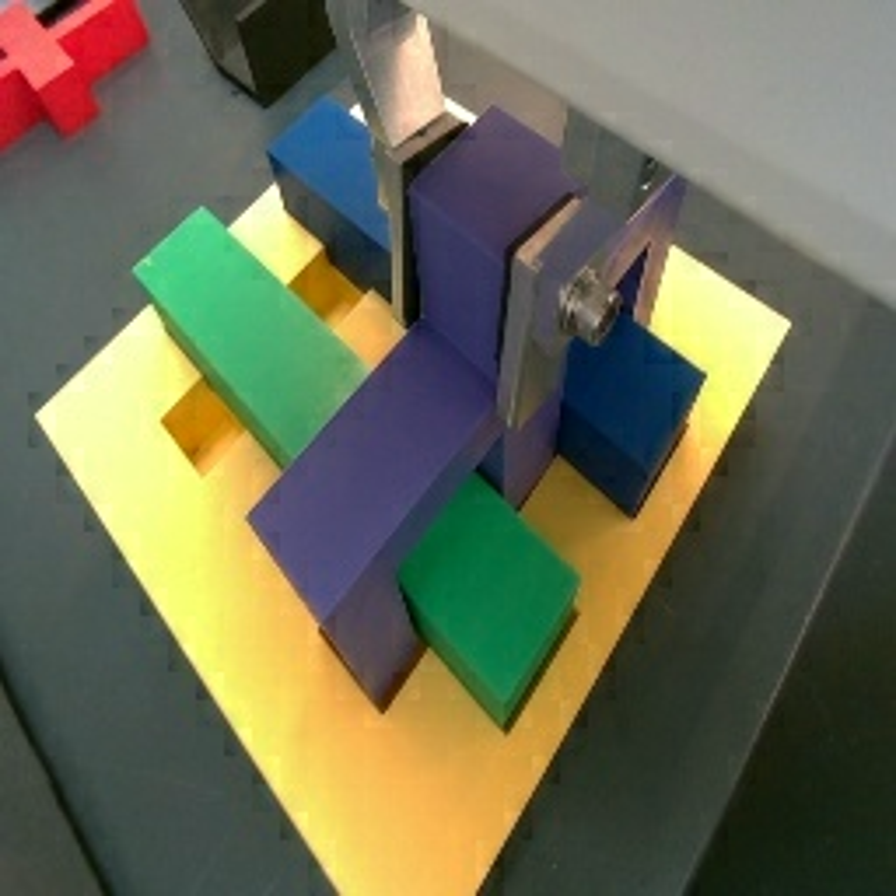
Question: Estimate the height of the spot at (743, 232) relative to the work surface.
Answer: 0 mm

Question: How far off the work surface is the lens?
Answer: 238 mm

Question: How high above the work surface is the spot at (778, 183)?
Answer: 196 mm

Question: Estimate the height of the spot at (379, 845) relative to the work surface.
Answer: 54 mm

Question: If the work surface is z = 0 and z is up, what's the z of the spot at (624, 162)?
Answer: 172 mm

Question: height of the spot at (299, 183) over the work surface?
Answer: 75 mm

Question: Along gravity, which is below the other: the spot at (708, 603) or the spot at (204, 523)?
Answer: the spot at (708, 603)

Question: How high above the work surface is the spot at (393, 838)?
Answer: 54 mm

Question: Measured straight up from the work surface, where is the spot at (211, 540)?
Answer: 54 mm

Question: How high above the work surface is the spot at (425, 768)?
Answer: 53 mm

